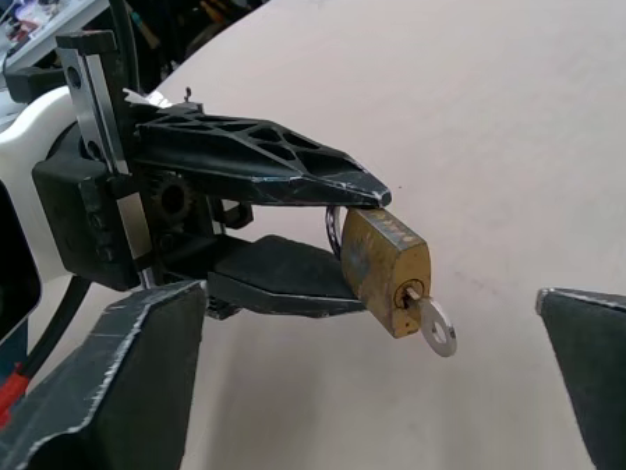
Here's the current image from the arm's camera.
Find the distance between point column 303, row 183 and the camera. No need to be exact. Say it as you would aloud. One hundred thirty-five millimetres.
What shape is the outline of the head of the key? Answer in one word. Round
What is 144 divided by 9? 144 divided by 9 is 16.
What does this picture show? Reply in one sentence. A black robotic gripper is holding a brass padlock with a key in it above a pale surface.
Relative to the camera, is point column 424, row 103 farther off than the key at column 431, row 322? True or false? True.
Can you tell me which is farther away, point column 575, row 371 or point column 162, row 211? Point column 162, row 211.
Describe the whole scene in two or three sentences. A black two-fingered gripper on a white and black robot arm reaches in from the left and holds a worn brass padlock with a silvery key in its keyhole. Below and behind is a plain, pale beige surface, with some dark clutter at the top left. Two dark gripper fingers, probably belonging to the device carrying the camera, stick into view at the lower left and right.
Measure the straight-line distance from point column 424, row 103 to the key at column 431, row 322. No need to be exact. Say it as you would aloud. One hundred ninety millimetres.
